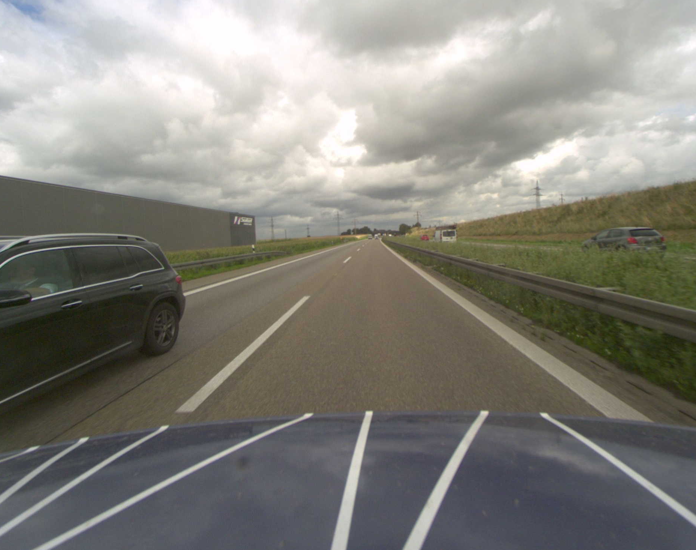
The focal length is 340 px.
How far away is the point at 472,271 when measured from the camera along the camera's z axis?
30.8 ft

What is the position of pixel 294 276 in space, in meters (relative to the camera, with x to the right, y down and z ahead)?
(-2.31, 0.01, 15.45)

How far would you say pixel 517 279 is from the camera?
7.58 metres

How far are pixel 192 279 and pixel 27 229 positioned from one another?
63.0 m

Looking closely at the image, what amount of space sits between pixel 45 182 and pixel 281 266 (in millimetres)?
64780

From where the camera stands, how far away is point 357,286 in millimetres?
11590

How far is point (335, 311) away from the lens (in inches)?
314

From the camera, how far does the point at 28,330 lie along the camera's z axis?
3164mm

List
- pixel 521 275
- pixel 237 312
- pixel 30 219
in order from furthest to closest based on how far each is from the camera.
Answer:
pixel 30 219, pixel 237 312, pixel 521 275

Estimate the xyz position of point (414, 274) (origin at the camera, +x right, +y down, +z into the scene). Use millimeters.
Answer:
(2791, -36, 13869)

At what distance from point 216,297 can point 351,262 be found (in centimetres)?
1231

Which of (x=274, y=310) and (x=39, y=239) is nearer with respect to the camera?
(x=274, y=310)

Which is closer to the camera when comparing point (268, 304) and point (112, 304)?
point (112, 304)

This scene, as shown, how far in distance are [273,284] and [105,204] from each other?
80006 mm

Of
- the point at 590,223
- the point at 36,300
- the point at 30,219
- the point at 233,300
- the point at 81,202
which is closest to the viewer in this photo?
the point at 36,300

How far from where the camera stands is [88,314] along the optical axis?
3.81 meters

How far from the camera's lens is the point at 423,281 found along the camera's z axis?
12.0 meters

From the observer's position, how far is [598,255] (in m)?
7.47

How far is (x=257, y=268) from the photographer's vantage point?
21.2 m

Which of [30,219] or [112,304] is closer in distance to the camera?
[112,304]

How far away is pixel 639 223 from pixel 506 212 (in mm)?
43950

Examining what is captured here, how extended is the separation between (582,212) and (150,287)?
47.4 m

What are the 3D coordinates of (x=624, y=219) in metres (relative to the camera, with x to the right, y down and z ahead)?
(26.06, -5.16, 29.92)
